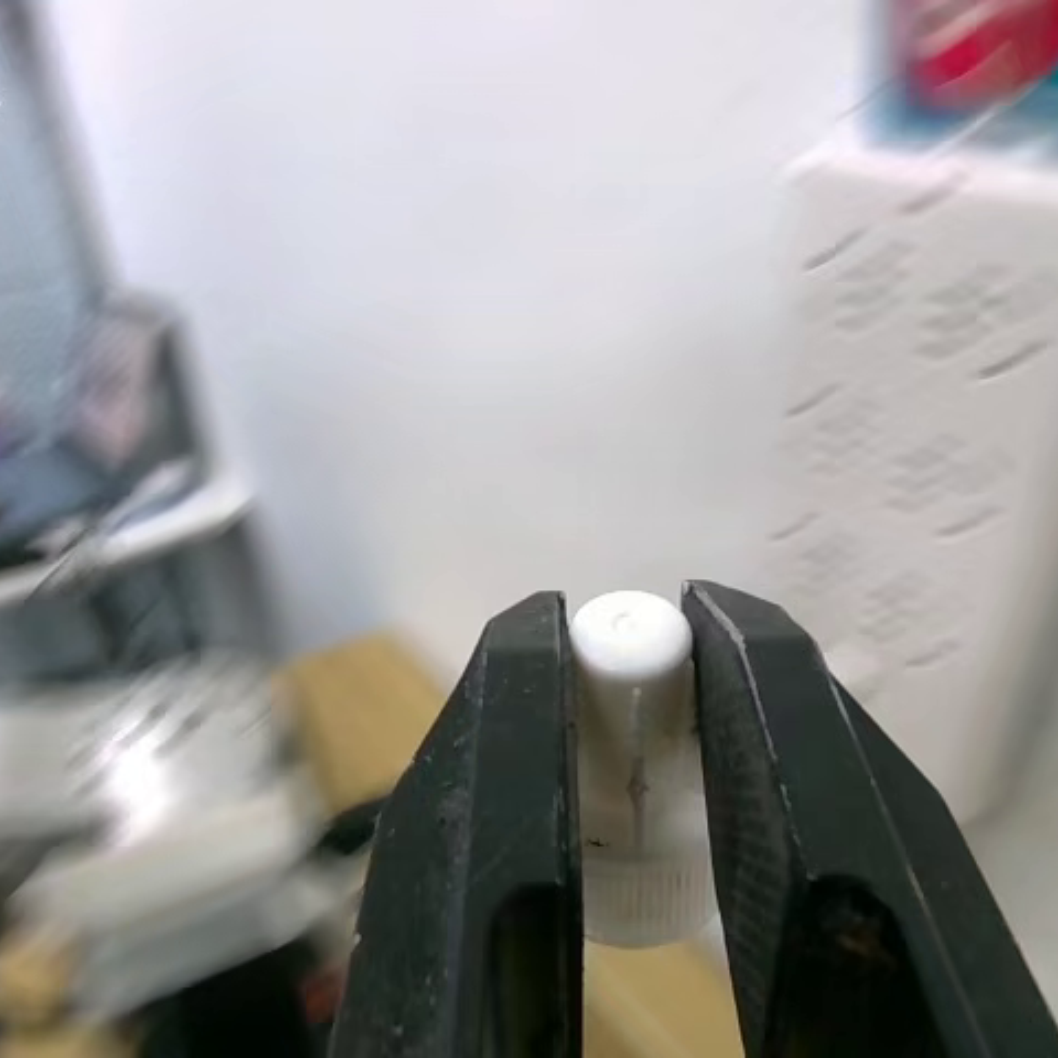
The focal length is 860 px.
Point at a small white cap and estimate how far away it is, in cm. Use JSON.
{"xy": [631, 662], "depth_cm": 8.8}
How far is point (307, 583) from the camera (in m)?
0.84
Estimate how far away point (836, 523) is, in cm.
22.5
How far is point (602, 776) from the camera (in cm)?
9.4
